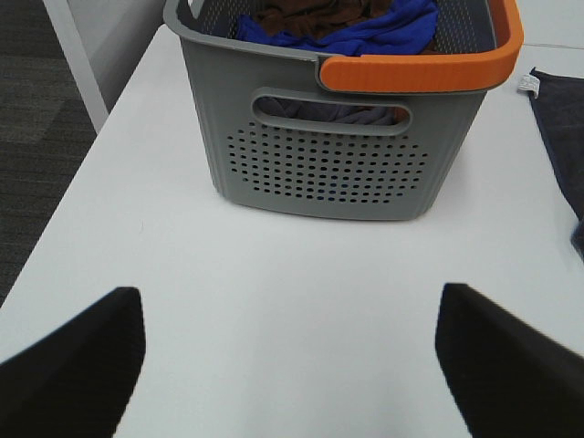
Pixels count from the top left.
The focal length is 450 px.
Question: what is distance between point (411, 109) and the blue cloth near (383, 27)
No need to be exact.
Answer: around 28 cm

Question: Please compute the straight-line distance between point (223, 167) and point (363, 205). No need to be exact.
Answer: around 14 cm

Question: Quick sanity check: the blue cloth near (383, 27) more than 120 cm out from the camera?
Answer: no

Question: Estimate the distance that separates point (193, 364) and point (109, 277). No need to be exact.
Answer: around 12 cm

